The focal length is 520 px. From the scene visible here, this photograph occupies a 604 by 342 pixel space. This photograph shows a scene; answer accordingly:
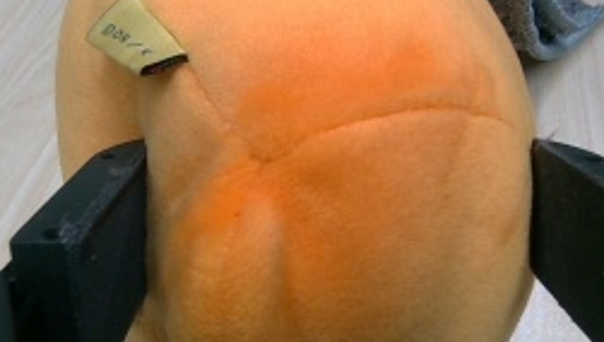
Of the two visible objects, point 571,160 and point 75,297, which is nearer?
point 75,297

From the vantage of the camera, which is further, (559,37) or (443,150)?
(559,37)

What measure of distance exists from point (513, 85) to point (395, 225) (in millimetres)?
34

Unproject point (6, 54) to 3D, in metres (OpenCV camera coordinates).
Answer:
(-0.137, -0.054, 0.234)

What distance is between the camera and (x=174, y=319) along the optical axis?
78 mm

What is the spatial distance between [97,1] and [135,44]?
0.015m

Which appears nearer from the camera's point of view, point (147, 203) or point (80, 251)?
point (80, 251)

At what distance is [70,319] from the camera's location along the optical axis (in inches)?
2.56

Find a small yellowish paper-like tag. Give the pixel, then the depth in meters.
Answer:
[135, 32], 0.079 meters

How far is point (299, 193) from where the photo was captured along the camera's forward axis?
75 mm

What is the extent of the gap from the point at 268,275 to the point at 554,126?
15.8cm

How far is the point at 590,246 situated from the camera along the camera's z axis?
81mm

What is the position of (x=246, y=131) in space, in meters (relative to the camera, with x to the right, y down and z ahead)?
(-0.008, -0.006, 0.075)

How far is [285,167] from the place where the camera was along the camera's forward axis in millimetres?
74

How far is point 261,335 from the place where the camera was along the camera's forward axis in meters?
0.075

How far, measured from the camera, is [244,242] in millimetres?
74

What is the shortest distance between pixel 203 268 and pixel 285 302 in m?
0.013

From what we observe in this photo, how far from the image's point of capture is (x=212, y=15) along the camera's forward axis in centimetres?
7.6
